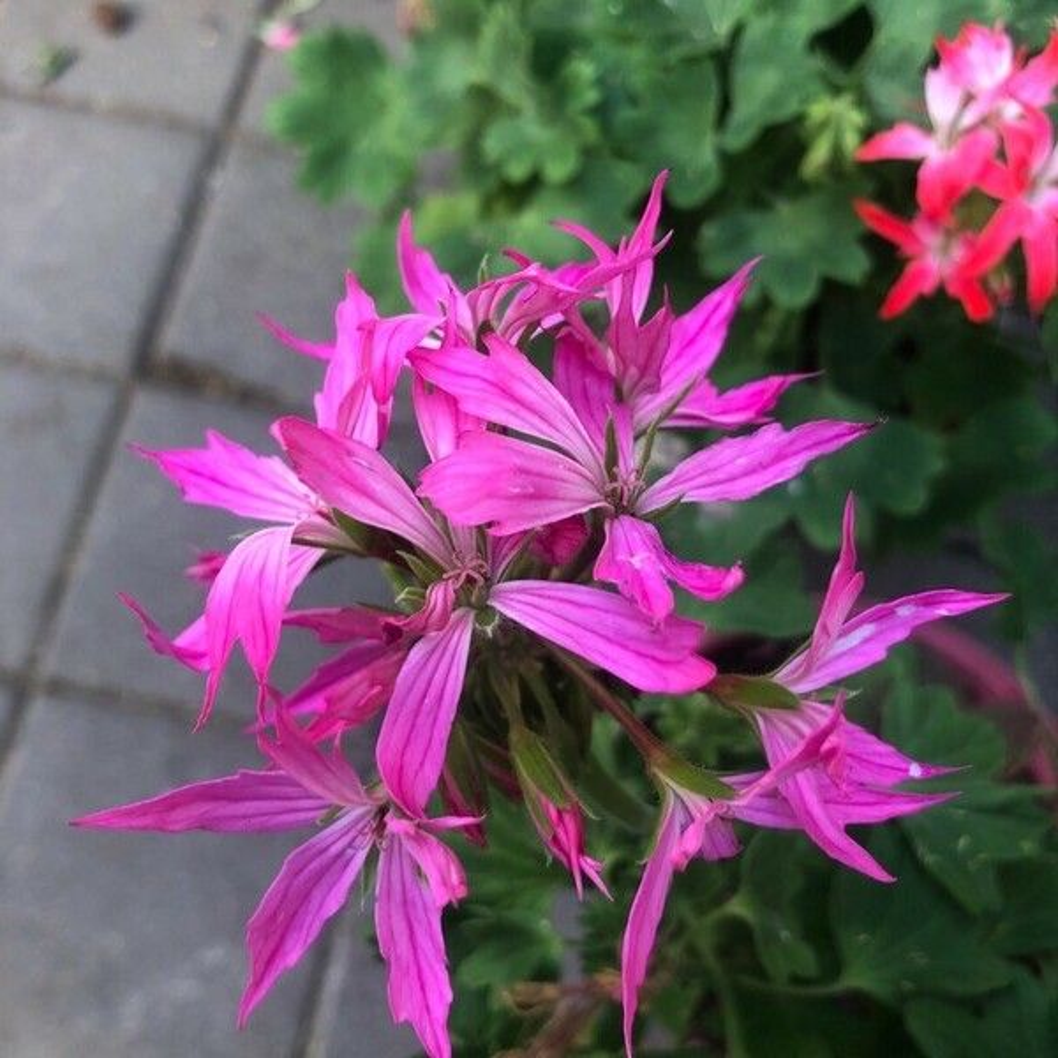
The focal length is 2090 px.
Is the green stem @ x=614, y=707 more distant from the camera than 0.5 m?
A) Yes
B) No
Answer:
B
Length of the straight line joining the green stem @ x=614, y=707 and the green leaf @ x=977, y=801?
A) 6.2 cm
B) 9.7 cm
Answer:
B
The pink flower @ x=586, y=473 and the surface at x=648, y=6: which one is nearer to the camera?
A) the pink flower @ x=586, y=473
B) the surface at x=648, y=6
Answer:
A
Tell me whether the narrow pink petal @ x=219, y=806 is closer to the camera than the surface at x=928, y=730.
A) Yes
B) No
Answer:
A
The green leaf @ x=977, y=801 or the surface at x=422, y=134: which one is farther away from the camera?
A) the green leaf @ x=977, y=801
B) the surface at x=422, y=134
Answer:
B
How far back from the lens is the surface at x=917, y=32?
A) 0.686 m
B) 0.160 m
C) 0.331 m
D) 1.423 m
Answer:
C
